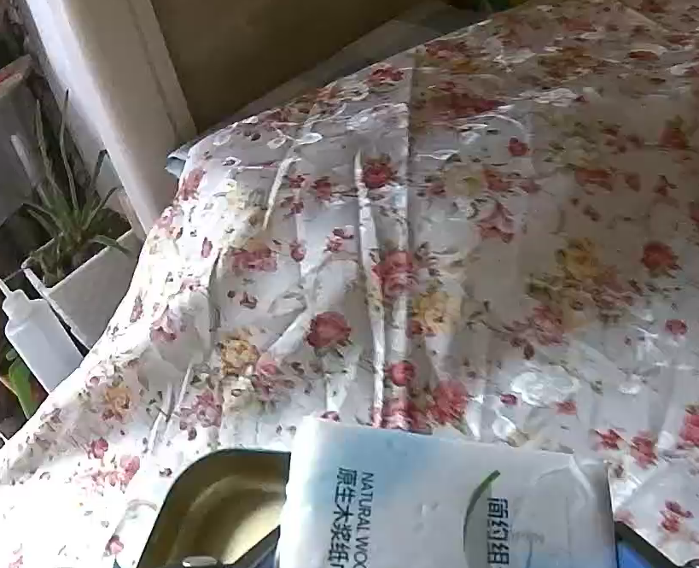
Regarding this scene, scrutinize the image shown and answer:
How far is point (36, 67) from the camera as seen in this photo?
31.60 inches

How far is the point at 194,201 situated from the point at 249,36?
0.640 feet

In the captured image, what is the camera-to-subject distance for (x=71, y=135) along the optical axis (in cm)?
74.7

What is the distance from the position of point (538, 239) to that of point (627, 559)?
10.78 inches

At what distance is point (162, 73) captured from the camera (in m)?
0.503

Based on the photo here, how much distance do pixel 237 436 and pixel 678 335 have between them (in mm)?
273

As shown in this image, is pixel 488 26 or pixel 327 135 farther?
pixel 488 26

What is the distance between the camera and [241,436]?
385 millimetres

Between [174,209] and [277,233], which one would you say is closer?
[277,233]

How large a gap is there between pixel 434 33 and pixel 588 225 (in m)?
0.297

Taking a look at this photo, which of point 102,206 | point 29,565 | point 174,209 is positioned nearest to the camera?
point 29,565

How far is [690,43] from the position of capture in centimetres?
46.9

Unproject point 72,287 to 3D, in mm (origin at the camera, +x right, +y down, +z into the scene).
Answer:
(-292, -5, 626)

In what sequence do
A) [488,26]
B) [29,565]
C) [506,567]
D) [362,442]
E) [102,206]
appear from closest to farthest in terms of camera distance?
[506,567], [362,442], [29,565], [488,26], [102,206]

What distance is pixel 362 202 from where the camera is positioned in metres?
0.386

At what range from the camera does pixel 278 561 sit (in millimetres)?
111

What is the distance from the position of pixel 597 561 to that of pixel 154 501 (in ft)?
1.067

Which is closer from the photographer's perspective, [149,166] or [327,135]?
[327,135]

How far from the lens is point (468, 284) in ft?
1.177

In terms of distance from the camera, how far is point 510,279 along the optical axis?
14.07 inches

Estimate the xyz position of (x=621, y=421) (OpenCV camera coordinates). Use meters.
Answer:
(0.143, 0.071, 0.309)

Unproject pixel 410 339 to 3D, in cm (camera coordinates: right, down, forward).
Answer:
(3.5, 3.2, 36.6)

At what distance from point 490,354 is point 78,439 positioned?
294 millimetres
